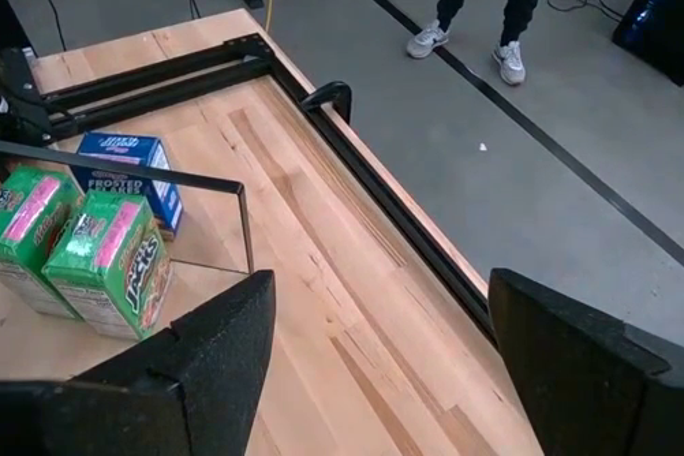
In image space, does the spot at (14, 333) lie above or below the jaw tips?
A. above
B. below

B. below

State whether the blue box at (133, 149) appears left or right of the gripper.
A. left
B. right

A. left

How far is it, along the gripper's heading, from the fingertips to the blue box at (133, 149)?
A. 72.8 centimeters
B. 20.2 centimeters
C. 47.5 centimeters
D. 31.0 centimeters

D. 31.0 centimeters

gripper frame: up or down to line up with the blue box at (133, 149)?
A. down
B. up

A. down

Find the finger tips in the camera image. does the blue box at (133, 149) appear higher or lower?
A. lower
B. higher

B. higher

